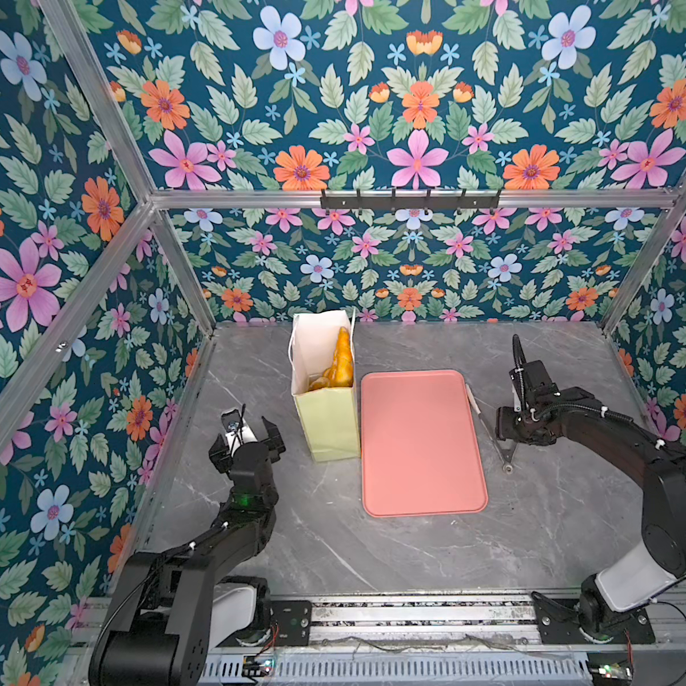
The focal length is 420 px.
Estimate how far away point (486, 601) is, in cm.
79.0
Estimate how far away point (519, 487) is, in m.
0.924
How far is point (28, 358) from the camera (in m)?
0.653
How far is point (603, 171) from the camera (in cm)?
91.3
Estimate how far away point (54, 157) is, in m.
0.710
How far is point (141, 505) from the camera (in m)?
0.954
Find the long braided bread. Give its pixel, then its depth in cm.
(340, 373), 89.2 cm
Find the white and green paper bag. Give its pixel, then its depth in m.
(329, 417), 0.834 m
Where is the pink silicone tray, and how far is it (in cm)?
(421, 451), 97.2 cm
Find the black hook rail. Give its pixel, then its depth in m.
(358, 203), 0.937 m
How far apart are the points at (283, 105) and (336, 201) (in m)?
0.207
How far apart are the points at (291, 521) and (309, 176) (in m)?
0.749
